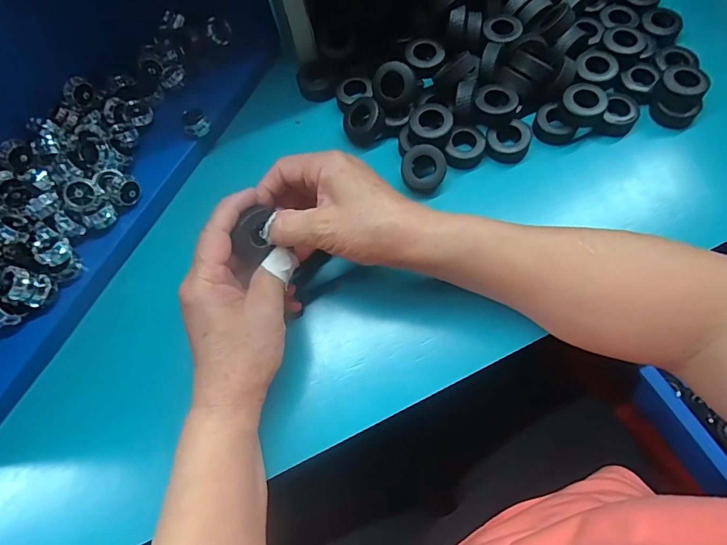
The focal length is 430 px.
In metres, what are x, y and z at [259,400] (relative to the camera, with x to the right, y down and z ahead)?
(-0.066, 0.082, 0.276)

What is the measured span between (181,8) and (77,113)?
0.528 ft

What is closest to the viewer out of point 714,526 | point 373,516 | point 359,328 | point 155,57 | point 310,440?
point 714,526

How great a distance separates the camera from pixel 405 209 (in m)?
0.269

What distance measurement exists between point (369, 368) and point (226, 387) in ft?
0.346

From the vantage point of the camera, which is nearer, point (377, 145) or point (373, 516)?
point (377, 145)

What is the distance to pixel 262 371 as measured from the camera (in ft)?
0.895

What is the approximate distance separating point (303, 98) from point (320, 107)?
0.021m

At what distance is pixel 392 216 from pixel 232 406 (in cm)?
15.0

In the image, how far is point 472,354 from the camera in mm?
316

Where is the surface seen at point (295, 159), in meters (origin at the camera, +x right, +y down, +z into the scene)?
(-0.046, -0.077, 0.293)

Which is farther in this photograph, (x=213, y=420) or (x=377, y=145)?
(x=377, y=145)

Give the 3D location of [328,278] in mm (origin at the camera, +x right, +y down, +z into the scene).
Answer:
(-28, 4, 340)

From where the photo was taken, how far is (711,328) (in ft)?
0.790

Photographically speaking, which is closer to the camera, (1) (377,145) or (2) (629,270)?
(2) (629,270)

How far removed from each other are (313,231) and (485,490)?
40.0 cm

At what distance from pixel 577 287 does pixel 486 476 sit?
1.087 ft

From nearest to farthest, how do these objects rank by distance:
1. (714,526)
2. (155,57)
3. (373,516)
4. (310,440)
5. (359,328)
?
(714,526), (310,440), (359,328), (155,57), (373,516)

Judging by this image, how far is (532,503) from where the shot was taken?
1.299ft

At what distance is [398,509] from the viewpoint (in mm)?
505

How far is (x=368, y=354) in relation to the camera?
1.057 ft

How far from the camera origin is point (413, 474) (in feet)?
1.703

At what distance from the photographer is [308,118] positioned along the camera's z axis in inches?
16.59
